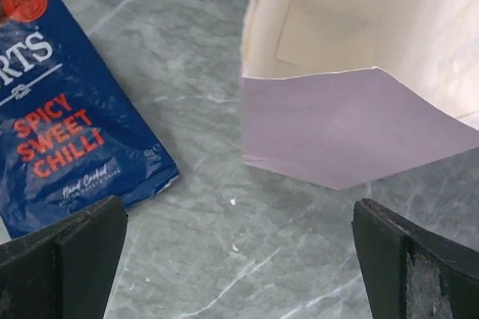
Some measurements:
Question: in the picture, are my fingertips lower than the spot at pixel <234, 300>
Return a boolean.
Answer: false

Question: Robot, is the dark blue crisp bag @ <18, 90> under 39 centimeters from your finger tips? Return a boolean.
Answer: true

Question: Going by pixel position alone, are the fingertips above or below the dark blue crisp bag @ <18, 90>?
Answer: below

